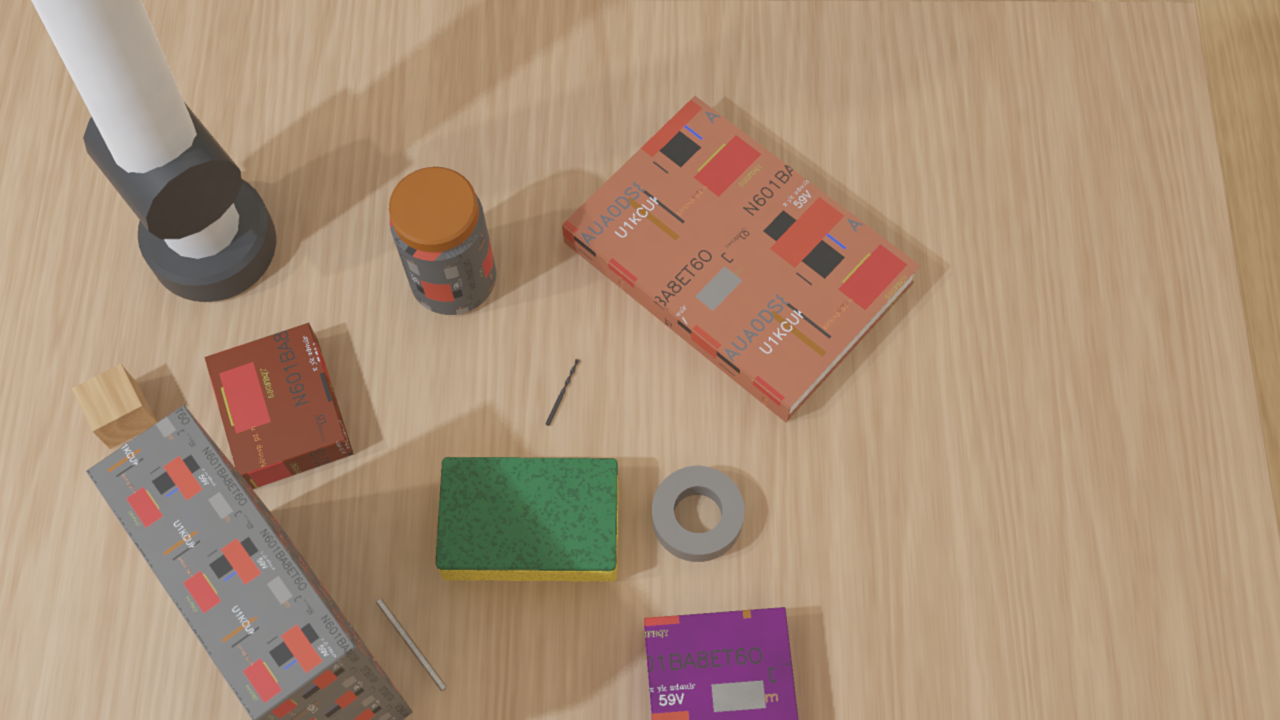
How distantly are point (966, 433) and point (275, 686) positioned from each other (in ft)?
1.62

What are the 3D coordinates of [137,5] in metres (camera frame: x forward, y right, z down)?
(0.822, -0.274, -0.193)

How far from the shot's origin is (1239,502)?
1.00 m

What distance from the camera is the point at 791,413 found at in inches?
40.39

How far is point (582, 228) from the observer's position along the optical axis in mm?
1052

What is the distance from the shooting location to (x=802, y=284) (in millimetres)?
1034

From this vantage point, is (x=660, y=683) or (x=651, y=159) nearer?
(x=660, y=683)

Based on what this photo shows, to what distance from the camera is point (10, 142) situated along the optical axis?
111.4cm

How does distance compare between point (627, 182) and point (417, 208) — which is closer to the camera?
point (417, 208)

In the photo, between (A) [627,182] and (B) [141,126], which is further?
(A) [627,182]

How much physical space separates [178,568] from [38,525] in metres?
0.27

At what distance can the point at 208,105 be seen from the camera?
1.12 m

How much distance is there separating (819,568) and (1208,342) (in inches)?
12.59

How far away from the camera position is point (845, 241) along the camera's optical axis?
104.7cm

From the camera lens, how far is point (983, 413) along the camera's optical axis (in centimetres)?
102.6

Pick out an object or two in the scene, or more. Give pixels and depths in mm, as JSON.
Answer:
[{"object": "box", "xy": [241, 580], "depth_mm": 781}, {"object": "cube", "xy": [114, 406], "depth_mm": 995}]

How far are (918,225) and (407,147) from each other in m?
0.38

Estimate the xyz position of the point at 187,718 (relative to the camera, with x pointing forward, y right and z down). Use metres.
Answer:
(0.951, -0.286, 0.226)
